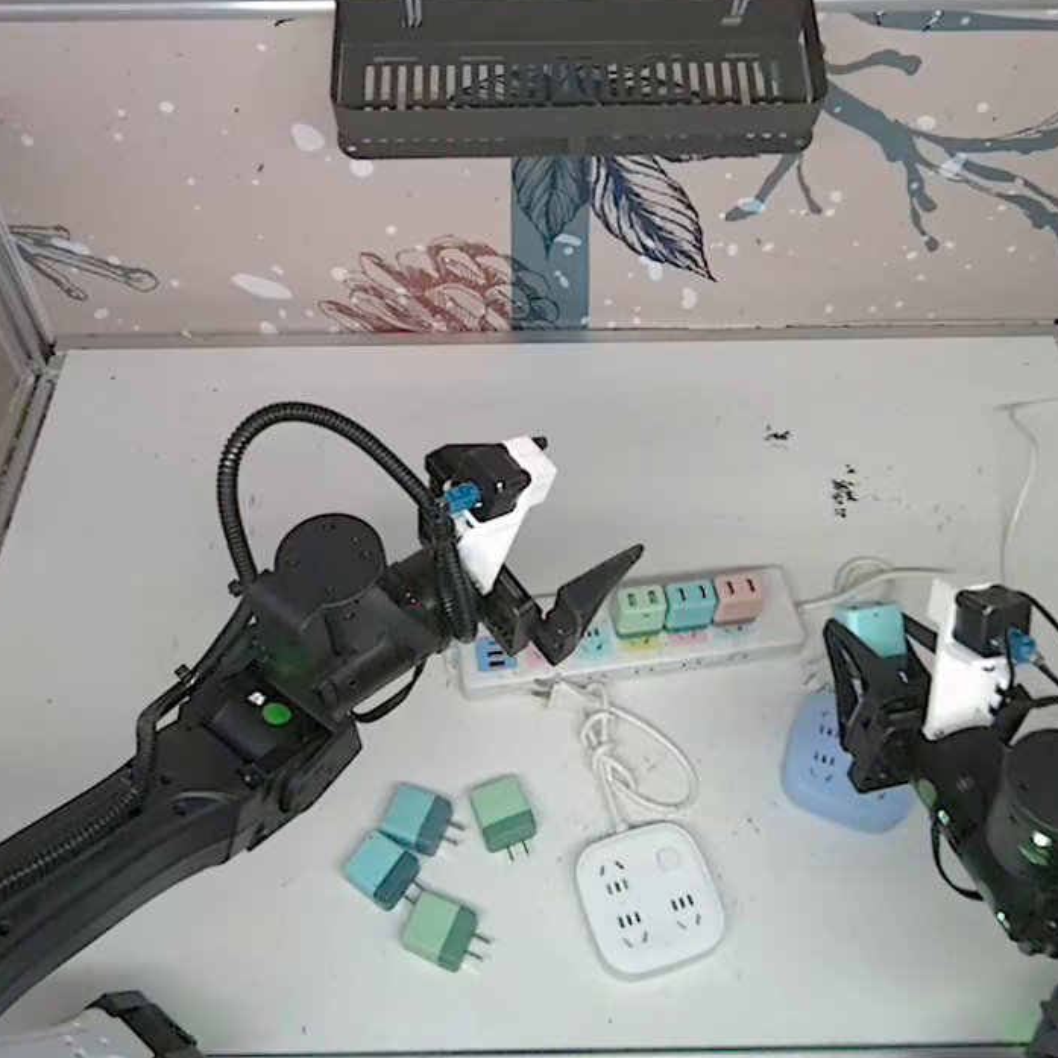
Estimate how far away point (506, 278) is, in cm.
123.2
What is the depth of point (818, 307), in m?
1.257
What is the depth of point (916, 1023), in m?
0.801
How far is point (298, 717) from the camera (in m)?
0.601
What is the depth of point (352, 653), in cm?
59.3
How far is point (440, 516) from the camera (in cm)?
66.2
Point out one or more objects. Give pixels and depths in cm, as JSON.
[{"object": "white cube socket cable", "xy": [633, 755], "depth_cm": 92.4}, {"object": "teal charger plug", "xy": [419, 817], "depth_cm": 87.1}, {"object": "teal charger plug", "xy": [384, 870], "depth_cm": 84.1}, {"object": "white square socket cube", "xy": [650, 894], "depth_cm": 82.4}]
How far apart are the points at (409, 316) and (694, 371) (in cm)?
33.0
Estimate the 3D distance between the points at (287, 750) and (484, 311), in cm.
74.9
